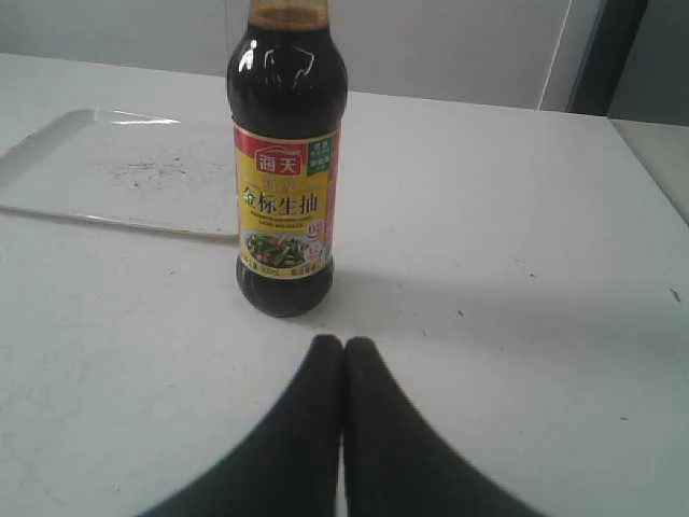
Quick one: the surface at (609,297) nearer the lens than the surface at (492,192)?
yes
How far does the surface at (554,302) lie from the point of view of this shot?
~384 millimeters
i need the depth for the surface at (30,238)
~406 millimeters
